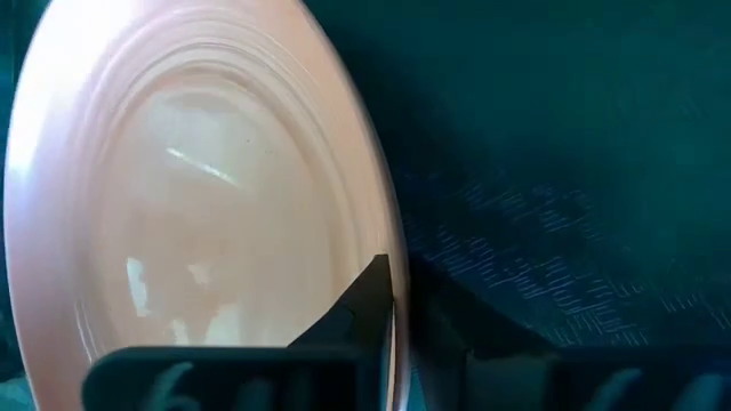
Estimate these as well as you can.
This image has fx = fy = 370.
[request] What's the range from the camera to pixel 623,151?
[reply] Approximately 10.3 cm.
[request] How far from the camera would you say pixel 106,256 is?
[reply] Approximately 19.2 cm.
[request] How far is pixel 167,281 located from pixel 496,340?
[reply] Approximately 16.4 cm.
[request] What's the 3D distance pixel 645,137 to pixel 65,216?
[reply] Approximately 25.6 cm.
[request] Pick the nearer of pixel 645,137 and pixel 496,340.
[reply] Pixel 496,340.
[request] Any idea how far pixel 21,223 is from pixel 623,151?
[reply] Approximately 27.0 cm.
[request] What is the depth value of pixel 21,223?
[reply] Approximately 19.2 cm.
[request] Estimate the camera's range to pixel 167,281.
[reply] Approximately 17.5 cm.
